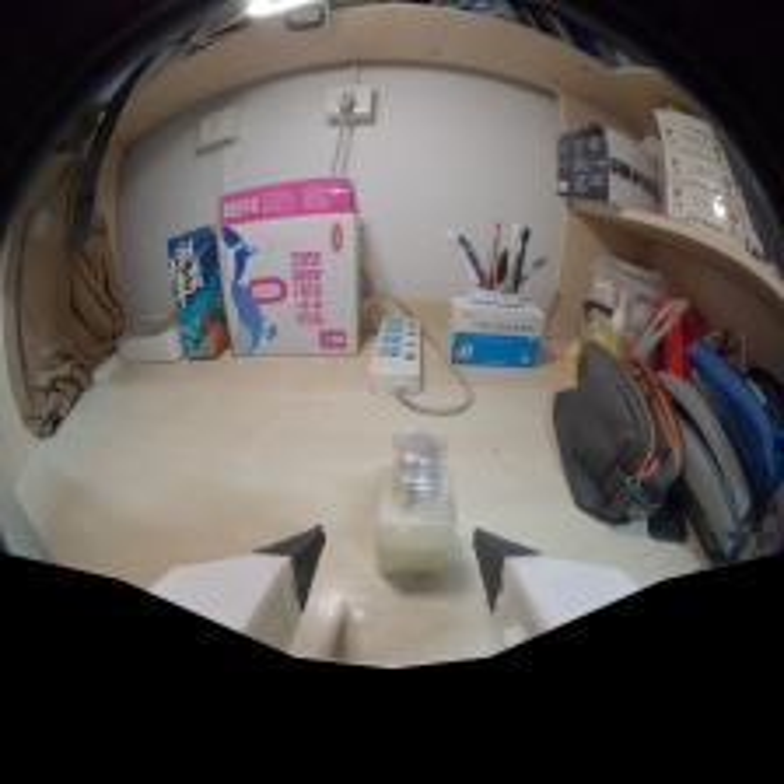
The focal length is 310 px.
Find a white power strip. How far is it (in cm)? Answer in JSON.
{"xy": [397, 351], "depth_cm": 43.0}
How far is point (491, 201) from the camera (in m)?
0.491
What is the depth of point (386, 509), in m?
0.169
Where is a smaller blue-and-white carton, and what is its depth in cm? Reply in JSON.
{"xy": [495, 334], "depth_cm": 44.1}
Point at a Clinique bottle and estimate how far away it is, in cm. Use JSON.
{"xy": [418, 512], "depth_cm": 16.5}
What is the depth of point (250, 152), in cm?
42.4
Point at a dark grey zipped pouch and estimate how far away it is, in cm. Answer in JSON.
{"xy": [603, 439], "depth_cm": 22.6}
